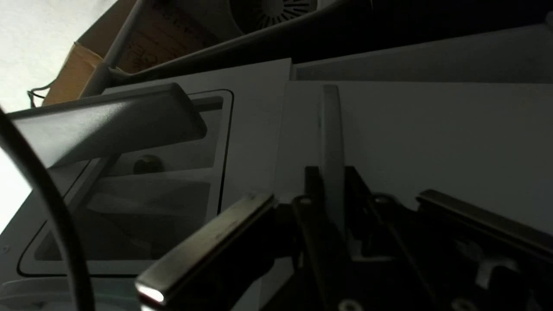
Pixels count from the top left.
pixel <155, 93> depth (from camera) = 9 in
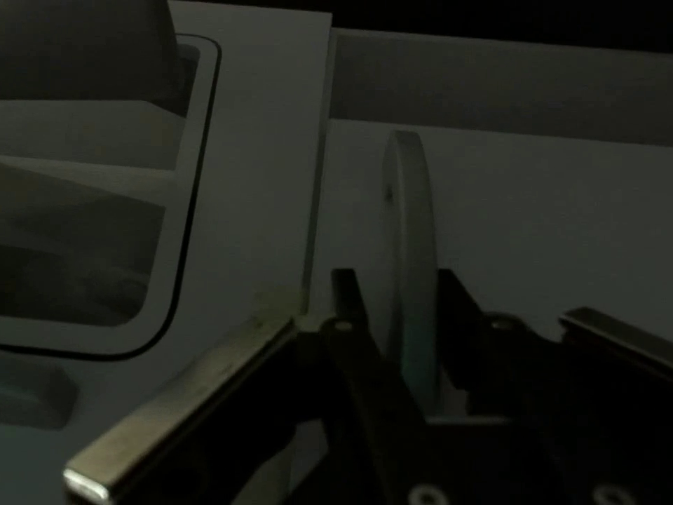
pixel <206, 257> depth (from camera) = 8 in
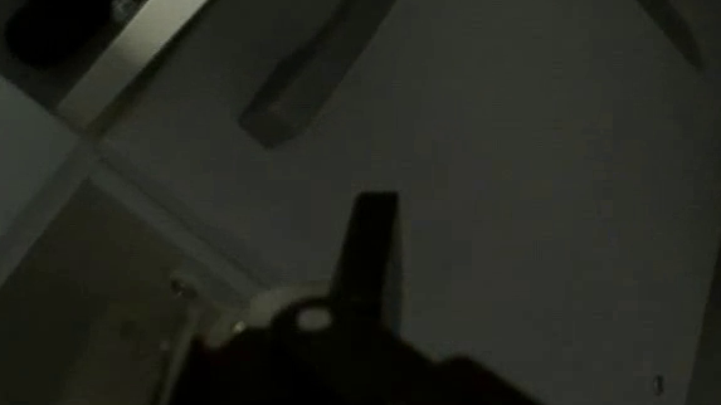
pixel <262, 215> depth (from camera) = 11 in
